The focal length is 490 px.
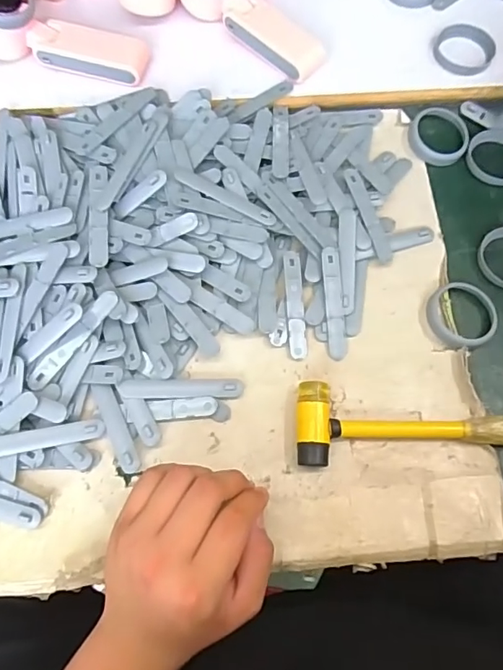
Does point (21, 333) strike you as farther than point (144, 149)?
No

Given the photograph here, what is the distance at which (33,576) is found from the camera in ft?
1.146

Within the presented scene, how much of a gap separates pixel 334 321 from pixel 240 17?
12.34 inches

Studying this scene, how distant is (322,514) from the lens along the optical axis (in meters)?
0.361

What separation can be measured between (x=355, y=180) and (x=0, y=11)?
345 millimetres

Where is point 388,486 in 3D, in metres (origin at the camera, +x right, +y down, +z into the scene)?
(0.104, 0.114, 0.372)

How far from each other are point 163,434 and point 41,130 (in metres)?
0.286

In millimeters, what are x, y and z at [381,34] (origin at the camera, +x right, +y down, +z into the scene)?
(133, -309, 505)

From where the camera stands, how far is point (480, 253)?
440mm

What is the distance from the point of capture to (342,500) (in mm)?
366

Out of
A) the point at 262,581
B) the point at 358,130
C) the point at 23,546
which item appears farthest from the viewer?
the point at 358,130

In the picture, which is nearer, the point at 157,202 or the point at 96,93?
the point at 157,202

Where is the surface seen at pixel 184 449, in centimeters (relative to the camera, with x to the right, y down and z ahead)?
(-5.2, 8.8, 37.8)

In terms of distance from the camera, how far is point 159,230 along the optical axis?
0.413 meters

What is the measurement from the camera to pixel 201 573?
0.282 meters

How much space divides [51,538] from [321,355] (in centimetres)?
24.7

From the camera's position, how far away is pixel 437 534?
1.184 feet

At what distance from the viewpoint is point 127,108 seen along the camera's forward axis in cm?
44.1

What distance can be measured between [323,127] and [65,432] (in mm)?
356

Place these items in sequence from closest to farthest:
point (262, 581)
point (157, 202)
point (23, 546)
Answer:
1. point (262, 581)
2. point (23, 546)
3. point (157, 202)

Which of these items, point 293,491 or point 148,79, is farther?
point 148,79

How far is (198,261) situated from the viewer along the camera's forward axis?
410mm

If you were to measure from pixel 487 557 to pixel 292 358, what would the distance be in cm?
20.6
